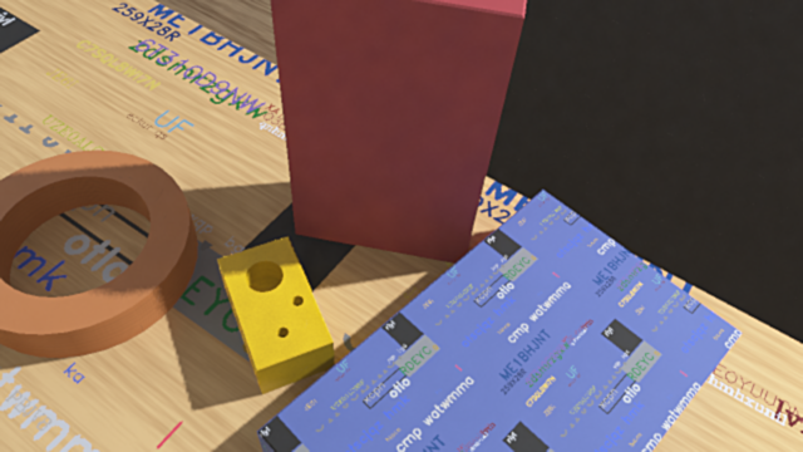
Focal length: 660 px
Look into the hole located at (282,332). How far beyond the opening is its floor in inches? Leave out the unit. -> 0.3
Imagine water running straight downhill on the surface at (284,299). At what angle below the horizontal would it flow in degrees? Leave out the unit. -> 0
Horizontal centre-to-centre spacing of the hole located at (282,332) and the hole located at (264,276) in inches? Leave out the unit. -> 1.3
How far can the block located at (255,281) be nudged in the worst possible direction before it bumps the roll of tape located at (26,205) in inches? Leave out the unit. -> 0.8
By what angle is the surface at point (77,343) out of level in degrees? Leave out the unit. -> 90
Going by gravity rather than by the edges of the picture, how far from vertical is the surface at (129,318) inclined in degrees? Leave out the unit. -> 0
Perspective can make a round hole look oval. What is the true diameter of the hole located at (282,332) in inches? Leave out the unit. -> 0.2
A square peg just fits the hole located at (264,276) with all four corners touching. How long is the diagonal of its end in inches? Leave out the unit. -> 0.7
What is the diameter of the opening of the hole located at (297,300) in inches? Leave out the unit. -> 0.2
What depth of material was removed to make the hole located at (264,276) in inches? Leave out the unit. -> 0.6
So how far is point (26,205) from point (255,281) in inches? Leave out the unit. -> 5.1
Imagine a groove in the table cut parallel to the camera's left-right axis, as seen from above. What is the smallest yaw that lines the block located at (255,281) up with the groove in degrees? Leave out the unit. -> 65
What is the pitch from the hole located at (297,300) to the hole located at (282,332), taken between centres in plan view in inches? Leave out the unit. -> 0.7
